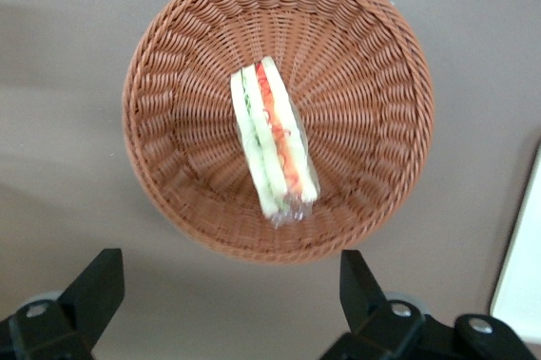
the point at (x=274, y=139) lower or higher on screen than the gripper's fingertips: higher
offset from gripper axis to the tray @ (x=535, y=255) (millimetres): right: 332 and down: 129
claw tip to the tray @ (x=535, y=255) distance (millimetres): 432
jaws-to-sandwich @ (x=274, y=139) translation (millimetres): right: 23, up: 26 and forward: 153
